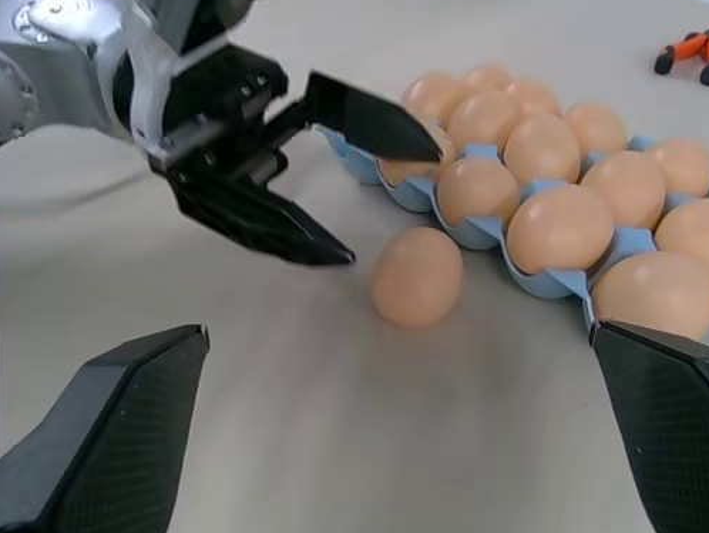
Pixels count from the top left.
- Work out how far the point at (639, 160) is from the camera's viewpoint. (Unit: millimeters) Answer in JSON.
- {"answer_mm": 270}
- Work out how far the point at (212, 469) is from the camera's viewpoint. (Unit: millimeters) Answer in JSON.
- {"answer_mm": 200}
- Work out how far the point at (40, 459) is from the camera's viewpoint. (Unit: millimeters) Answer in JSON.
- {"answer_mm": 61}
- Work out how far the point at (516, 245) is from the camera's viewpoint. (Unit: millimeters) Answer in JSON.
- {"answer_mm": 247}
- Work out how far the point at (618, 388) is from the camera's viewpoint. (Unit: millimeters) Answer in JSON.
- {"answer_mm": 93}
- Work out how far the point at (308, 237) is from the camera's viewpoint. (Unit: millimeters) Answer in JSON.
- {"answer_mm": 209}
